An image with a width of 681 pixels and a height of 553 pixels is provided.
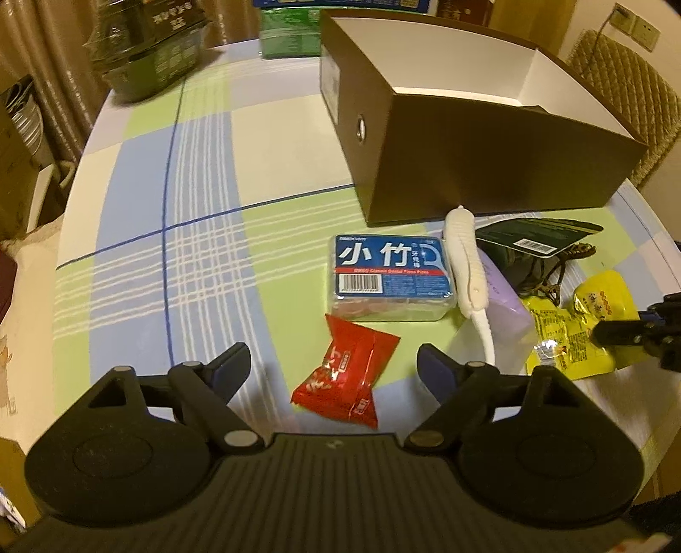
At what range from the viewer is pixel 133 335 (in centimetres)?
19.8

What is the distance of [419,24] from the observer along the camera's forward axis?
302 mm

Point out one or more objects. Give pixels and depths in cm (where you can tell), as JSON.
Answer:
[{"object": "red packet", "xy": [347, 383], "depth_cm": 16.7}, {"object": "quilted chair", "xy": [629, 98]}]

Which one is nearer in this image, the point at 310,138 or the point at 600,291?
the point at 600,291

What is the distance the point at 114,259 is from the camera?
0.229 meters

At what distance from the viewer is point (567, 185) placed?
253 millimetres

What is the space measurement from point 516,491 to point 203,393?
0.079 m

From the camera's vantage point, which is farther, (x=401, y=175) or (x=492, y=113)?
(x=401, y=175)

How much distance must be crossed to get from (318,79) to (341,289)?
344 mm

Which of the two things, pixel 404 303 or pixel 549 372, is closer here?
pixel 549 372

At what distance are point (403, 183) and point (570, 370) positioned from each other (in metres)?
0.198

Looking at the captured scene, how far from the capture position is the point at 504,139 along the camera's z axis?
7.57 inches

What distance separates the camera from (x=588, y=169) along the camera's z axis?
9.12 inches

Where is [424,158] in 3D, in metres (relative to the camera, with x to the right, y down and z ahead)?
(0.062, -0.078, 0.202)

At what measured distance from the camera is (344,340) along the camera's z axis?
0.597 feet

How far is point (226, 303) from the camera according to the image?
218 mm

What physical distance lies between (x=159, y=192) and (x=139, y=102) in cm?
23.5

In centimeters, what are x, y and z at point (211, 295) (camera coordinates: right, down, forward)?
(-9.0, 1.6, 22.0)
